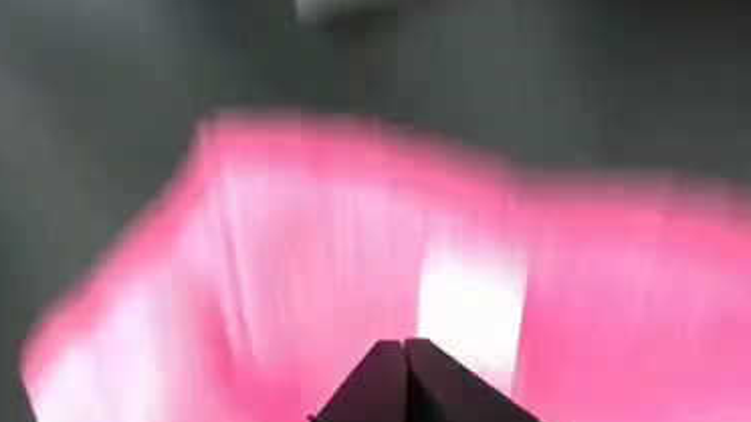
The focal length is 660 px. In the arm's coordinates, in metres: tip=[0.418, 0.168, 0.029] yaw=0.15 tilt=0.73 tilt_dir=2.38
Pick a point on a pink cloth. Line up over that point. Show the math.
Pink cloth: at (596, 332)
Going straight down, the gripper lands at: (472, 370)
Error right in the image: about 0.026 m
Error up in the image: about 0.007 m
Image right, in the arm's axes = (cos(yaw), sin(yaw)) = (cos(0.15), sin(0.15)) = (0.989, 0.149)
Image up, in the arm's axes = (-sin(yaw), cos(yaw)) = (-0.149, 0.989)
Move = error right * image right + error up * image up = 0.026 * (0.989, 0.149) + 0.007 * (-0.149, 0.989) = (0.025, 0.011) m
Goal = tip + move = (0.418, 0.168) + (0.025, 0.011) = (0.443, 0.179) m
Distance to move = sqrt(0.025^2 + 0.011^2) = 0.027 m
Lined up to begin with (within 0.02 m)? 0.027 >= 0.02, so no
